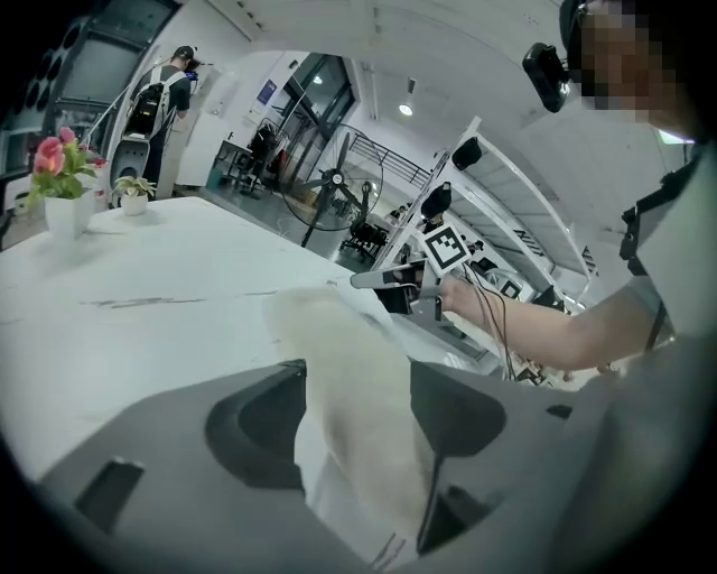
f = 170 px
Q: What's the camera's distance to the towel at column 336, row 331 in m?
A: 0.28 metres
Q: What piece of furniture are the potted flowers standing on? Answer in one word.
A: Table
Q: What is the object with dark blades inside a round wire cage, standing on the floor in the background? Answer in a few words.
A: A standing fan
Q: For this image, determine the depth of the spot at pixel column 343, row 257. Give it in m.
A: 2.35 metres
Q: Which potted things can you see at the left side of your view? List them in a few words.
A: Pink flowers, small green plant
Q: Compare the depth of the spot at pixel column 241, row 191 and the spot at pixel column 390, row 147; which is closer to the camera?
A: the spot at pixel column 241, row 191
